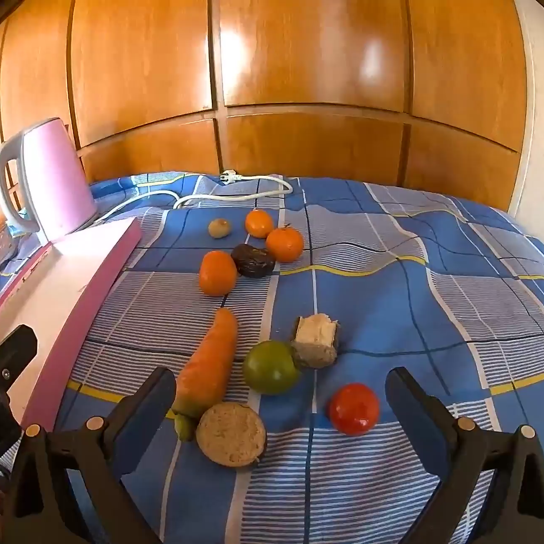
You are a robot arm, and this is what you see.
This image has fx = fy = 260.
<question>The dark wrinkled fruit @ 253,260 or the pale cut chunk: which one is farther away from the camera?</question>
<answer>The dark wrinkled fruit lies farther out.</answer>
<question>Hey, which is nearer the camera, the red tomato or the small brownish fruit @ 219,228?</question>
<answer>The closer one is the red tomato.</answer>
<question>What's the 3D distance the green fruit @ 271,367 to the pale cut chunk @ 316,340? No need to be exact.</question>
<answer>Approximately 3 cm.</answer>
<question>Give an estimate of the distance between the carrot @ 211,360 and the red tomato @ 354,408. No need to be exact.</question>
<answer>I'd say 9 cm.</answer>
